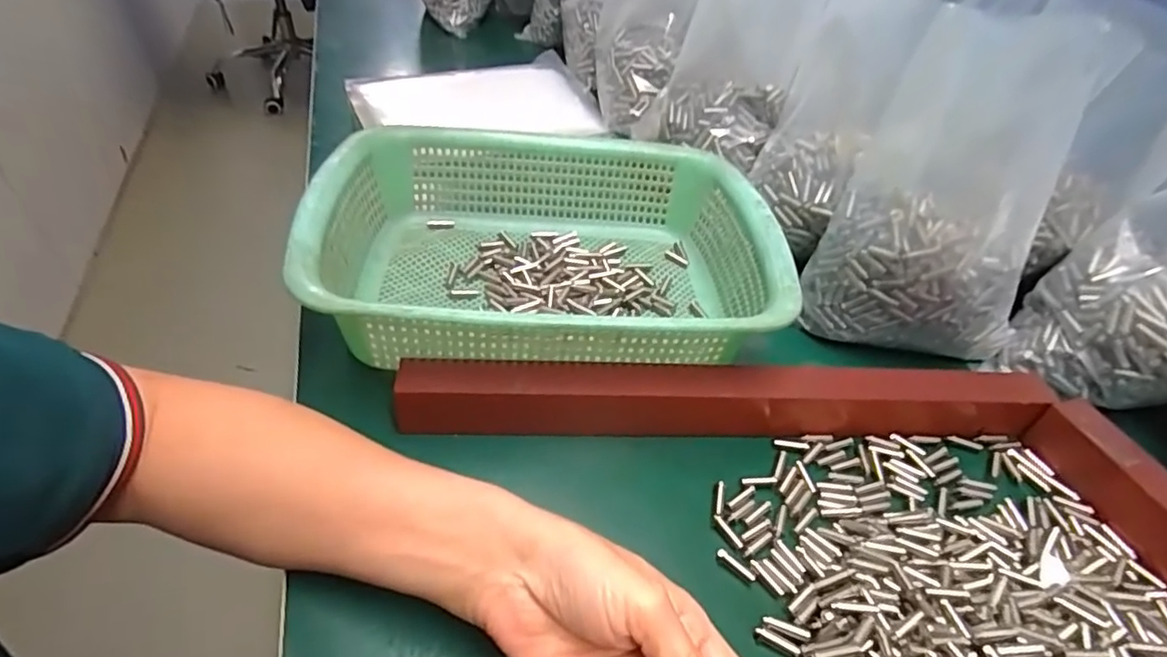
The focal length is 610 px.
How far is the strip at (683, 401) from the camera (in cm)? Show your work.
Edge pixels: (395, 397), (1049, 405)
Physical size ≈ 39.8 cm
Size in the image = sqrt((1049 - 395)^2 + (405 - 397)^2) = 654 px
Distance from the camera = focal length * physical size / size in the image = 610 * 39.8 / 654 = 37.1 cm
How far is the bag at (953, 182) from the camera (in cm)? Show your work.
Edge pixels: (1007, 15), (890, 346)
Physical size ≈ 23.4 cm
Size in the image = sqrt((1007 - 890)^2 + (346 - 15)^2) = 351 px
Distance from the camera = focal length * physical size / size in the image = 610 * 23.4 / 351 = 40.7 cm
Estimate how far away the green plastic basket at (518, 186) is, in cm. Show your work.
Edge pixels: (283, 264), (795, 264)
Physical size ≈ 35.5 cm
Size in the image = 795 - 283 = 512 px
Distance from the camera = focal length * physical size / size in the image = 610 * 35.5 / 512 = 42.3 cm
